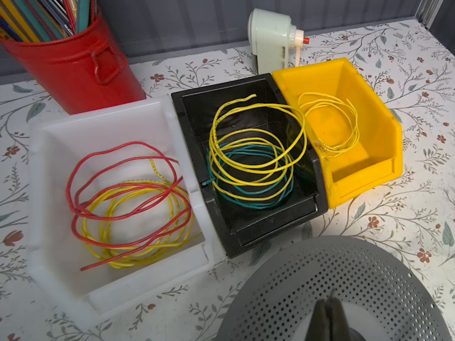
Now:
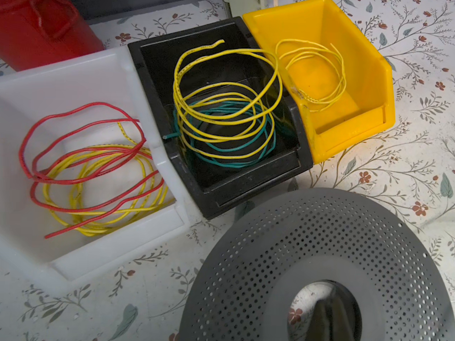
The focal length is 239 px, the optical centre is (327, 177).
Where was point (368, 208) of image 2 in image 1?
[381, 257]
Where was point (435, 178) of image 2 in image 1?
[438, 226]
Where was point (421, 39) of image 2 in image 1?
[424, 94]
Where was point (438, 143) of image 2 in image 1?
[440, 193]
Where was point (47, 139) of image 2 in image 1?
[87, 174]
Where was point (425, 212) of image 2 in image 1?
[428, 259]
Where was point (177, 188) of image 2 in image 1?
[208, 229]
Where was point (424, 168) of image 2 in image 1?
[428, 216]
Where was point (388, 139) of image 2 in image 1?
[395, 187]
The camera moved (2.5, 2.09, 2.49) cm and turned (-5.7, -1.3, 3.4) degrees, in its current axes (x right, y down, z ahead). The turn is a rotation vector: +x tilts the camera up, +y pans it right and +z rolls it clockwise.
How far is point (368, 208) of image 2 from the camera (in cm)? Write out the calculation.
In image 1: (381, 257)
Lens distortion: small, but non-square pixels can throw off triangulation
Depth ≈ 21.3 cm
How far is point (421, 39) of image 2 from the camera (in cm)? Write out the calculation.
In image 1: (424, 94)
Lens distortion: small, but non-square pixels can throw off triangulation
Depth ≈ 42.9 cm
